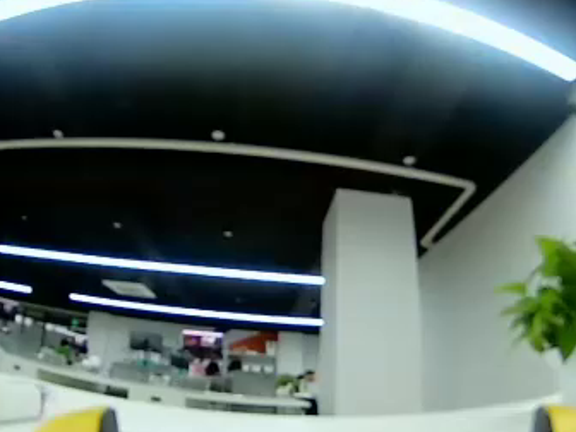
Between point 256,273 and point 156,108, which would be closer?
point 156,108

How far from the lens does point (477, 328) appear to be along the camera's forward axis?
256.0 cm

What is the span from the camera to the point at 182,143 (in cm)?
255.4

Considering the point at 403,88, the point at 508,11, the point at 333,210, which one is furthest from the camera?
the point at 333,210

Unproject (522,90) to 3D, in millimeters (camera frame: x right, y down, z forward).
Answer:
(1515, -915, 1970)

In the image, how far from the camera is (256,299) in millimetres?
4862

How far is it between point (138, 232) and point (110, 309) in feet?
6.062

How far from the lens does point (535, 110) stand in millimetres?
2063

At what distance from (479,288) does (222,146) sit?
91.87 inches

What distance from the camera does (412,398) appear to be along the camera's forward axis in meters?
2.379

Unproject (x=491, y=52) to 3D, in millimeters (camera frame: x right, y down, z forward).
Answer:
(1191, -1063, 1821)

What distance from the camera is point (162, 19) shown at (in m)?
1.893

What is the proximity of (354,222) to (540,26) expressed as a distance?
2149 mm

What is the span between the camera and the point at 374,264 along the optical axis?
2.897 m

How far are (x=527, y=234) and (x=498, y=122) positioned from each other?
85.0 cm

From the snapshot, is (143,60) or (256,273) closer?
(143,60)

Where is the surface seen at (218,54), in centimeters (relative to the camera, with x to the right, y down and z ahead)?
(-45.3, -102.8, 210.9)

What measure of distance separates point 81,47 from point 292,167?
74.84 inches

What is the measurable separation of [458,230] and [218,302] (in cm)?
330.4

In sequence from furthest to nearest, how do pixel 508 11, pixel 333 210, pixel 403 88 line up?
pixel 333 210
pixel 403 88
pixel 508 11

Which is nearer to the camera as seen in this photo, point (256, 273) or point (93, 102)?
point (93, 102)

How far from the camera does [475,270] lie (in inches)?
109.66

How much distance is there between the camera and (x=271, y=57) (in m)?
2.111
